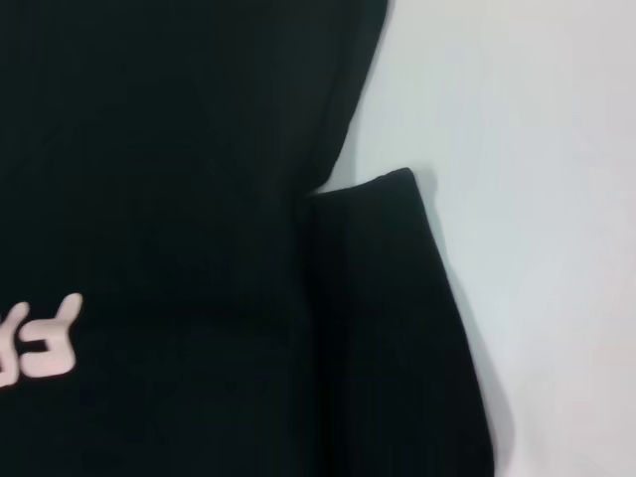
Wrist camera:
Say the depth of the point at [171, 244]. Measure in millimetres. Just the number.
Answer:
320
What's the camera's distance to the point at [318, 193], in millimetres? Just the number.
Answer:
301
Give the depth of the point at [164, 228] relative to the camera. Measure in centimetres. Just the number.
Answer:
32.6
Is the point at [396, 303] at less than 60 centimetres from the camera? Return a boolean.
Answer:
true
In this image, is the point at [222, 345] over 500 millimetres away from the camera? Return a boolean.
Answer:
false
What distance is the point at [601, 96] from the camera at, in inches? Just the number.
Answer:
10.1
